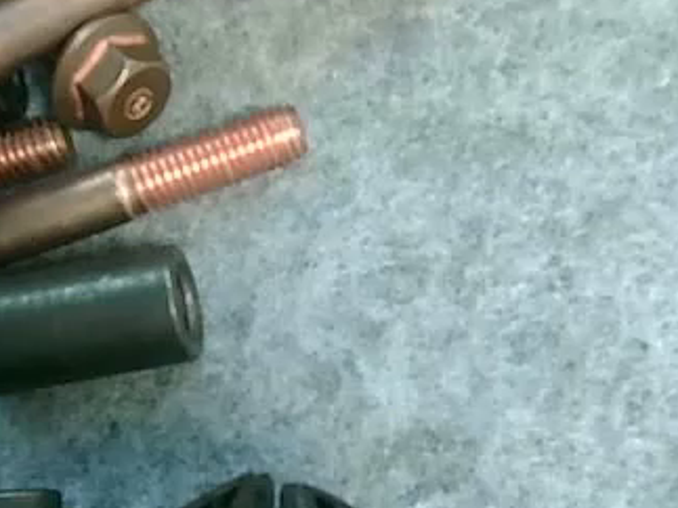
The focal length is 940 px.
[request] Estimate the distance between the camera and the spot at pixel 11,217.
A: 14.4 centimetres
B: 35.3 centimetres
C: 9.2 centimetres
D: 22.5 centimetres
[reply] A
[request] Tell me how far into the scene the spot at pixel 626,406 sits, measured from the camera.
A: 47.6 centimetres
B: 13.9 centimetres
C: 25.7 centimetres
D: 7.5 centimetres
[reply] B
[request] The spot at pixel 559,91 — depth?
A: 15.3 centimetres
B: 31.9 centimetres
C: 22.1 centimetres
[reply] A
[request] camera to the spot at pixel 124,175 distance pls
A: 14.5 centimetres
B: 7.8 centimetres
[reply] A
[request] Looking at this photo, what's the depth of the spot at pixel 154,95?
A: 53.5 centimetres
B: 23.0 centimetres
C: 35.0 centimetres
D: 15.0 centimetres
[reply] D
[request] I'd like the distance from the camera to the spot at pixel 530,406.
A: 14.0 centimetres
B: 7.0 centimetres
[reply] A
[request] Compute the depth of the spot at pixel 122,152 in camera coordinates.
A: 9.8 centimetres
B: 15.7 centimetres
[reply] B
